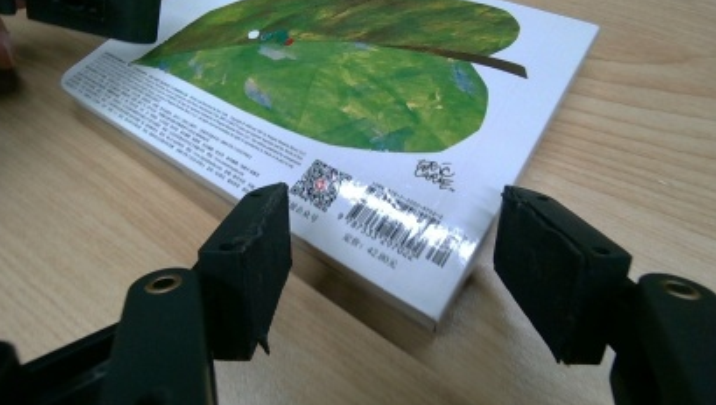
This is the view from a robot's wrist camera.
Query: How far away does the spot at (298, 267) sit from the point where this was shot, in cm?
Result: 12.0 cm
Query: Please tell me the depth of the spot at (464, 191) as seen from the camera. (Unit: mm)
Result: 97 mm
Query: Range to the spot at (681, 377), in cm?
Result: 4.7 cm
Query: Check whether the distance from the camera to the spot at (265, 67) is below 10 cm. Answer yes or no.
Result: No
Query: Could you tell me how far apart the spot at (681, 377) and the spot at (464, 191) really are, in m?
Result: 0.057 m
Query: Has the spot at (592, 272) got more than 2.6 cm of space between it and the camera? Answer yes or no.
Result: Yes
